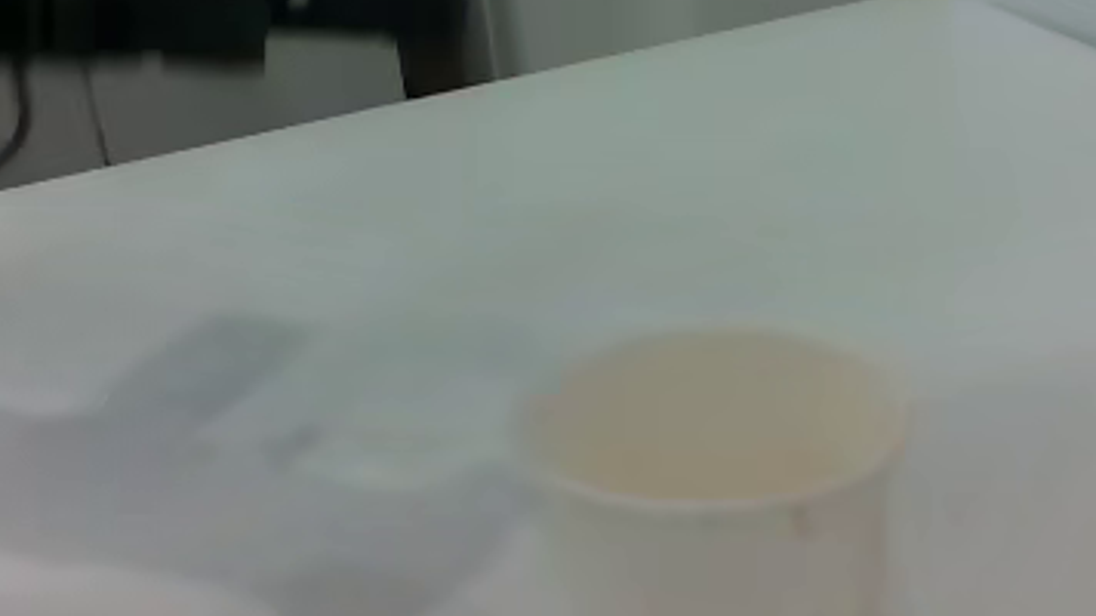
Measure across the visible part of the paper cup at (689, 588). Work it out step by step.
True size ≈ 5.9 cm
Opposite edges: (564, 588), (882, 588)
Apparent size = 882 - 564 = 318 px
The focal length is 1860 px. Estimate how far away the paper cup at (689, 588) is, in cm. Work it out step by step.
Depth = focal length * true size / apparent size = 1860 * 5.9 / 318 = 34.5 cm
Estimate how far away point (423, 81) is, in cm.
208.8
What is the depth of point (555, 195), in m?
0.68
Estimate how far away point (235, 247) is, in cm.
66.5
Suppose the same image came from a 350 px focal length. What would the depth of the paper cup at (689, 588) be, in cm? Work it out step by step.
Depth = focal length * true size / apparent size = 350 * 5.9 / 318 = 6.5 cm
